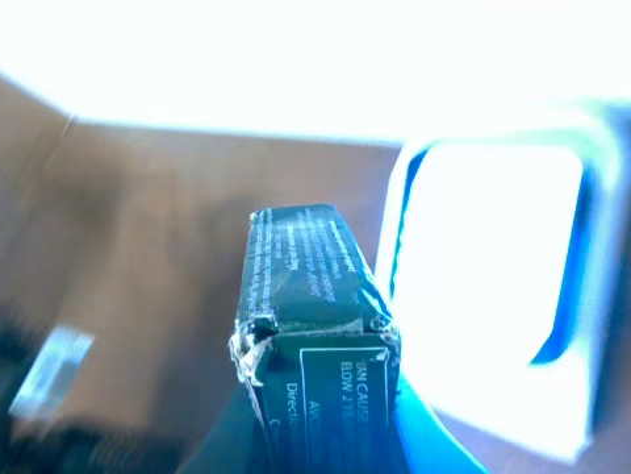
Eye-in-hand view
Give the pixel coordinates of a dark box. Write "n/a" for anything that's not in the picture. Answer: 316,316
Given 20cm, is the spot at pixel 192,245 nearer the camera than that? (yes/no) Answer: no
